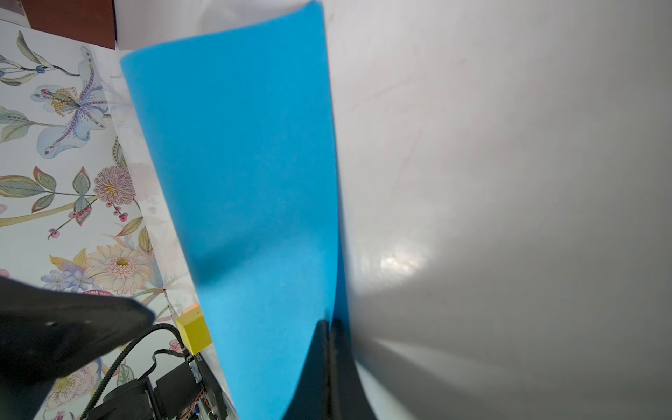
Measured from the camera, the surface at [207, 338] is 24.5 centimeters away.
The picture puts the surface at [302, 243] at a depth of 8.6 centimeters.
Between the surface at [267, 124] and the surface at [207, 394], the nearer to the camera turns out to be the surface at [267, 124].
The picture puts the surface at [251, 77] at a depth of 7.3 centimeters.
